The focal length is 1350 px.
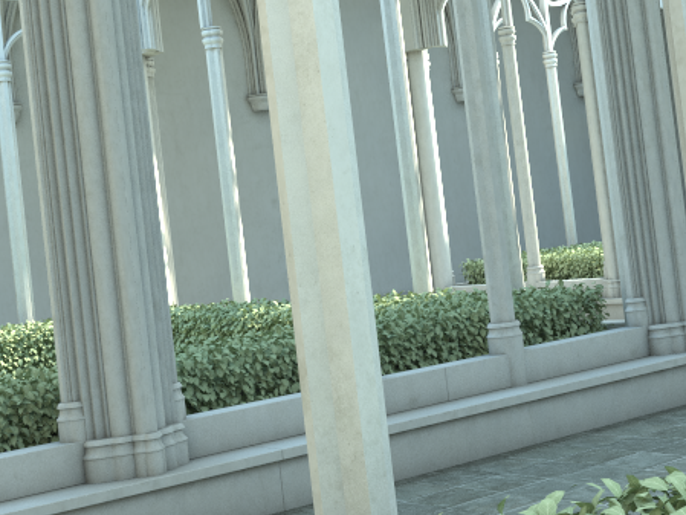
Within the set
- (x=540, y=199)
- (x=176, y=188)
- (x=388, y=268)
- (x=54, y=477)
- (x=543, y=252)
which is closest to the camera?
(x=54, y=477)

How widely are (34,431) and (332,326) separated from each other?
5.22 metres

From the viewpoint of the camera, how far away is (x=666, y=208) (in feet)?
33.6

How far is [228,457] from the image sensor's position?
7.86 m

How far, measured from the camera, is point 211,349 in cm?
882

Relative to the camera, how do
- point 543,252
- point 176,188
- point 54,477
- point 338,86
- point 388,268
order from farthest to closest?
point 388,268 > point 176,188 > point 543,252 > point 54,477 > point 338,86

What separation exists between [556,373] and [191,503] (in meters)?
3.18

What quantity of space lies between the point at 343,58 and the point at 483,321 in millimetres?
6916

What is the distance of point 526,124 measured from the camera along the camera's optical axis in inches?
1062

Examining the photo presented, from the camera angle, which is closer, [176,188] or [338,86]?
[338,86]

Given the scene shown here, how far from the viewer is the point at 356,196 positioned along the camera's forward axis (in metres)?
3.12

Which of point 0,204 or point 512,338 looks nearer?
point 512,338

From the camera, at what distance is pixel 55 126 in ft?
24.8

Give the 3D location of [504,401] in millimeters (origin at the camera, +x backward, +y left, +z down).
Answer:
(-8919, -1064, 938)

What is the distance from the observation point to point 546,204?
2717 centimetres

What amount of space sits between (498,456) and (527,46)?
63.3 ft

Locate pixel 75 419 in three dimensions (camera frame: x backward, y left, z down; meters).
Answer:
(-7.58, 1.46, 0.88)

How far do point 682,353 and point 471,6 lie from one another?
3.06 metres

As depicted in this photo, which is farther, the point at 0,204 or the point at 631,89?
the point at 0,204

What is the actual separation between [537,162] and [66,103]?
20282 millimetres

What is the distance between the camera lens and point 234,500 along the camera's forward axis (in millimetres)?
7772

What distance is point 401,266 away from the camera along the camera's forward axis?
25.0 meters

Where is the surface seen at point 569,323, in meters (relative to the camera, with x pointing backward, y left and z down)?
(-10.58, -1.77, 0.51)
